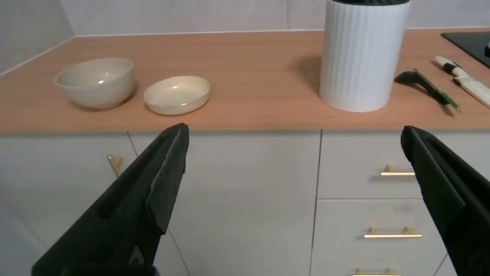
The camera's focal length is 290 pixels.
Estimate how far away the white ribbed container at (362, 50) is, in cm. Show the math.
Physical size: about 12.3 cm
Opposite edges: (324, 47), (398, 54)
Size in pixels = sqrt((398 - 324)^2 + (54 - 47)^2) = 74 px
Depth = focal length * physical size / size in pixels = 290 * 12.3 / 74 = 48.2 cm
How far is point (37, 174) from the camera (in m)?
0.620
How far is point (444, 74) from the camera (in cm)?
66.2
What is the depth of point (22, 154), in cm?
57.8
